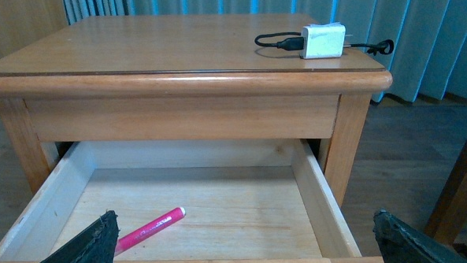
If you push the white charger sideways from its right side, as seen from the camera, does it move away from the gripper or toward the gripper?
Toward the gripper.
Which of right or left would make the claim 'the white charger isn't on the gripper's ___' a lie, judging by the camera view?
Right.
